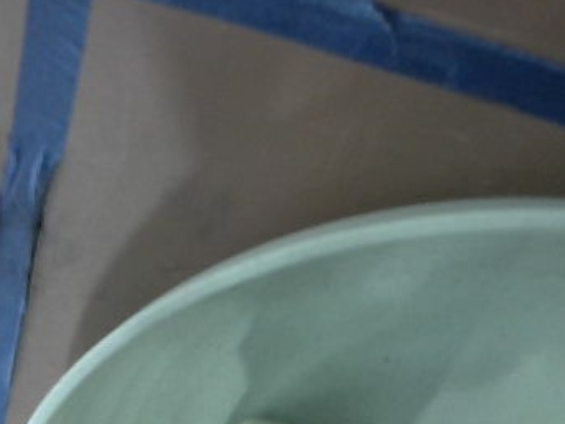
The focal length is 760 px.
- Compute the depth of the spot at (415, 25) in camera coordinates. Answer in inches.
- 4.8 inches.
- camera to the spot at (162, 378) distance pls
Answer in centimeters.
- 15.9 centimeters.
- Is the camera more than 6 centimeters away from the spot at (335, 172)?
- Yes.
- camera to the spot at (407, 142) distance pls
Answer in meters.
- 0.132 meters.
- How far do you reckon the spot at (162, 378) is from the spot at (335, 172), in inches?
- 2.3 inches.
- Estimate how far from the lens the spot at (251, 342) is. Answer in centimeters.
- 15.5 centimeters.
